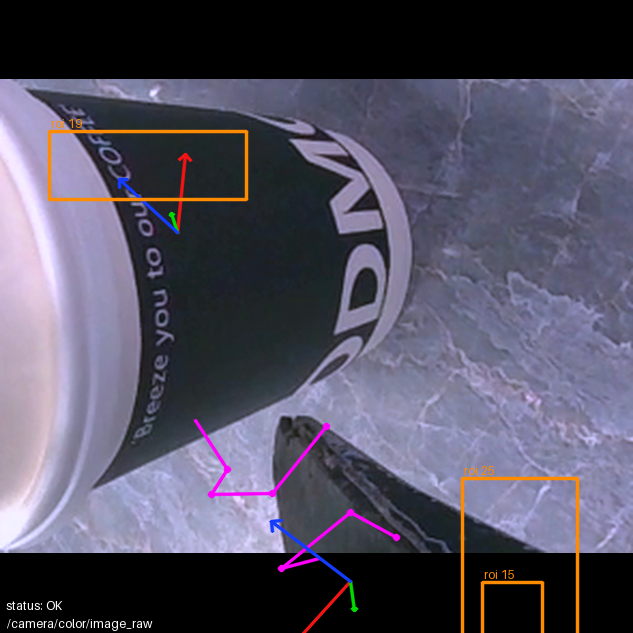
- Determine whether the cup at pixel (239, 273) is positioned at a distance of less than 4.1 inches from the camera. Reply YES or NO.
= NO
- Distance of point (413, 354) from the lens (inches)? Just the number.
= 8.9
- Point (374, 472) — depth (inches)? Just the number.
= 4.7
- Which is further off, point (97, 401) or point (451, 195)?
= point (451, 195)
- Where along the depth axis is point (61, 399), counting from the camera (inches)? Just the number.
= 4.9
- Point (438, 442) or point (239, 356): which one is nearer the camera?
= point (239, 356)
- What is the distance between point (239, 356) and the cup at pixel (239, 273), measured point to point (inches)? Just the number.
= 0.6
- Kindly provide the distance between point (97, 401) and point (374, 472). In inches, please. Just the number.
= 1.5
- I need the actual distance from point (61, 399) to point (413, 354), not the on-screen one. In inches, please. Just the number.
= 4.6
